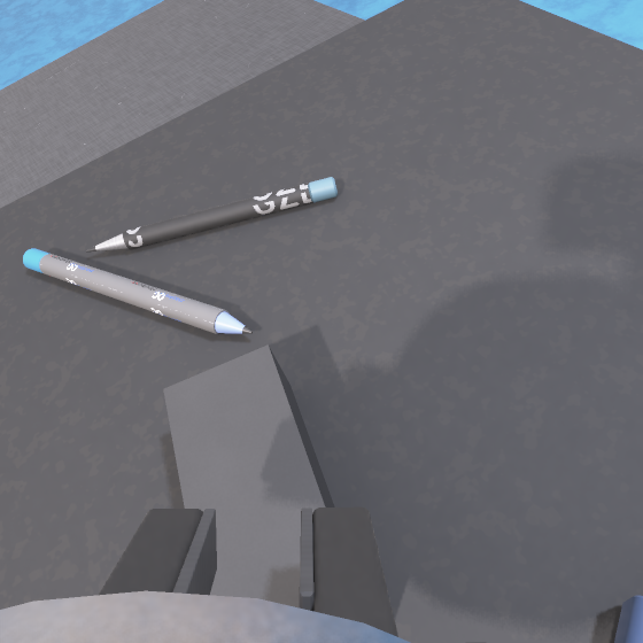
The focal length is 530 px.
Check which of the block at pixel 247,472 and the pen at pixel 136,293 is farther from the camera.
The pen.
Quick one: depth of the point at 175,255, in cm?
About 25.9cm.
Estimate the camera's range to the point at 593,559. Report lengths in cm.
About 14.7cm.
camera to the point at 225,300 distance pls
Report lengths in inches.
About 9.2in.
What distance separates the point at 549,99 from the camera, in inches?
About 10.4in.
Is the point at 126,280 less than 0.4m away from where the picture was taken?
Yes.
